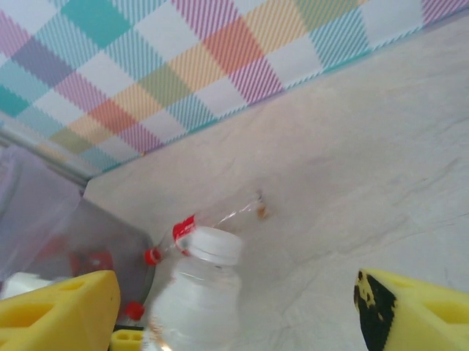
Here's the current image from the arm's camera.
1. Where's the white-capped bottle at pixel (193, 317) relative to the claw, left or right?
Looks like left.
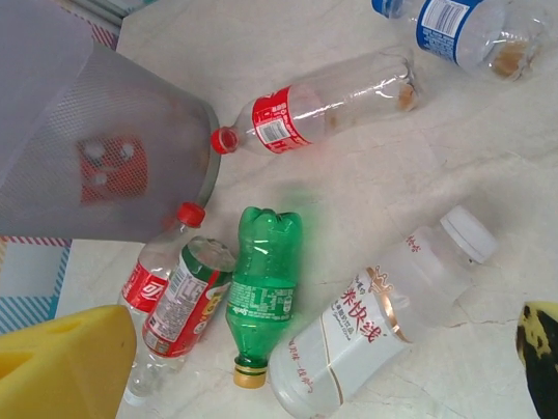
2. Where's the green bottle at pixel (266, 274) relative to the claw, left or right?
Looks like left.
